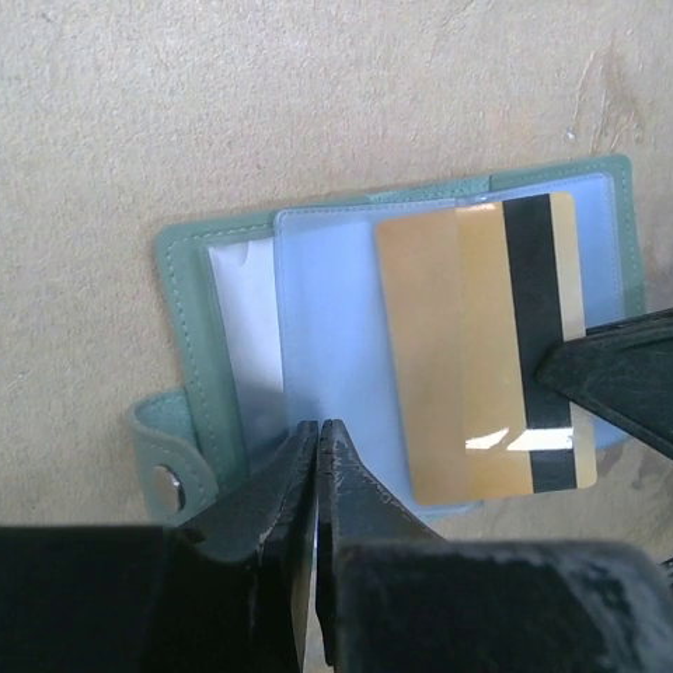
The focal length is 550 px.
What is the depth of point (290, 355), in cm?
14.6
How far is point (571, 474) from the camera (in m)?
0.155
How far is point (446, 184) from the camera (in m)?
0.163
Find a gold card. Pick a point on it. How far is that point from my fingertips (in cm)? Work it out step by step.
Where the fingertips would meet: at (318, 433), depth ~ 14.8 cm
Gold card: at (480, 279), depth ~ 14.8 cm
Ahead = object depth - fingertip depth = 14.8 - 14.8 = 0.0 cm
Right of the fingertips ~ 4.4 cm
Down from the fingertips ~ -4.2 cm
Straight-line distance = sqrt(ahead**2 + right**2 + down**2) = sqrt(0.0**2 + 4.4**2 + (-4.2)**2) = 6.1 cm
